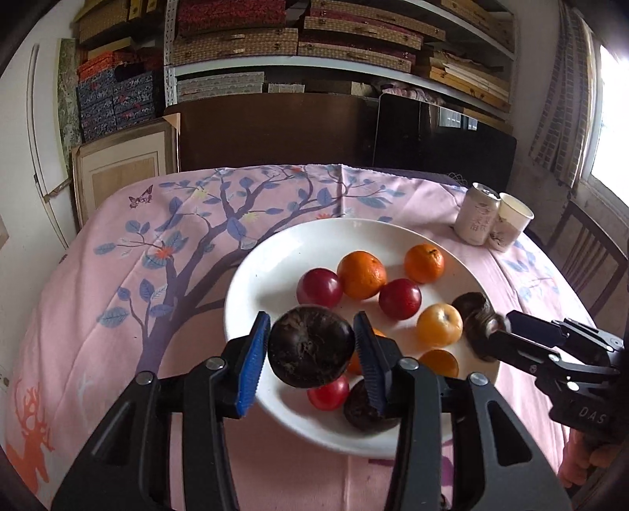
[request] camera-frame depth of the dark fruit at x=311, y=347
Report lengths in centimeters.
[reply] 10.3 centimeters
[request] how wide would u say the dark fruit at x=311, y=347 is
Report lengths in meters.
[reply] 0.040 meters
